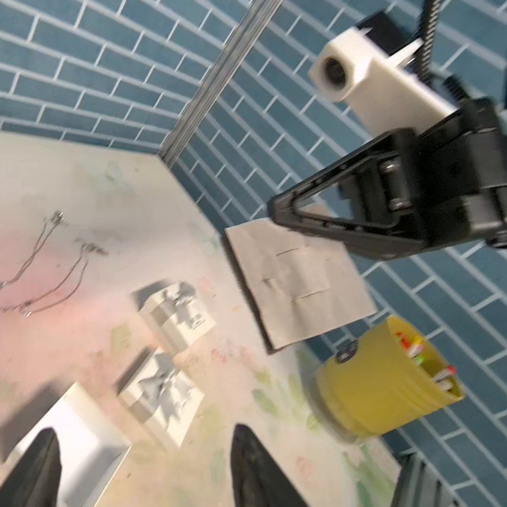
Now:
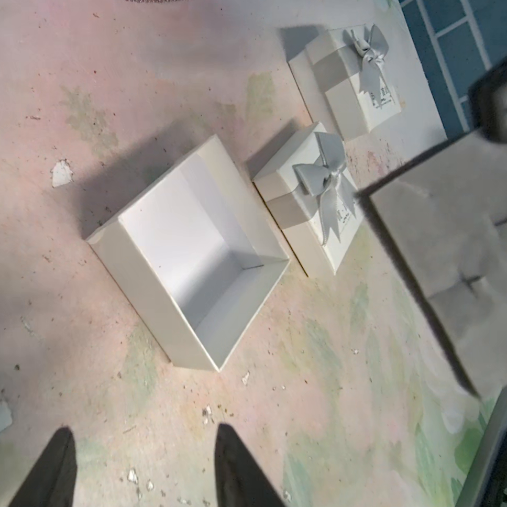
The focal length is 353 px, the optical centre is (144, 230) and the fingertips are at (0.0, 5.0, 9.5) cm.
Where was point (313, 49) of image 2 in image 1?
[148, 304]
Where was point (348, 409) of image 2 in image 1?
out of view
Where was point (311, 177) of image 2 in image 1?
[150, 386]
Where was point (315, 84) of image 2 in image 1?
[155, 322]
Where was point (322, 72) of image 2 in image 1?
[156, 315]
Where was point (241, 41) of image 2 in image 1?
[104, 310]
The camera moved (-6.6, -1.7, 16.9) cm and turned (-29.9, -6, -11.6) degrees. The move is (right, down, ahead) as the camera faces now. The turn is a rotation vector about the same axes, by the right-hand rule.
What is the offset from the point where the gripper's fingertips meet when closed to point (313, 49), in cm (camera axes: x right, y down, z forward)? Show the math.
Match in image 1: (148, 304)
Lens distortion: small
With the camera's turn undone = (148, 304) rotated by (29.9, 6, 11.6) degrees = (190, 119)
Disparity in x = 190 − 313 = -123 px
Pixels from centre = 190 − 144 = 46 px
Depth = (focal length × move right − pixels from centre × move ahead) ÷ disparity = (353 × (-6.6) − 46 × 16.9) ÷ (-123) = (-2329.8 − 777.4) ÷ (-123) = -3107.2 ÷ (-123) = 25.3 cm
Right of the camera ≈ 12.2 cm
Down from the camera ≈ -12.2 cm
Offset = (right, down, depth) − fingertips = (12.2, -12.2, 25.3) − (0.0, 5.0, 9.5) = (12.2, -17.2, 15.8) cm
Between the fingers? no
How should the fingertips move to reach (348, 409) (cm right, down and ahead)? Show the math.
Match in image 1: out of view, so can't triangulate
Estimated depth ≈ 22.9 cm
Right of the camera ≈ 13.3 cm
Down from the camera ≈ 10.9 cm
Offset = (right, down, depth) − fingertips = (13.3, 10.9, 22.9) − (0.0, 5.0, 9.5) = (13.3, 5.9, 13.4) cm
Between the fingers? no
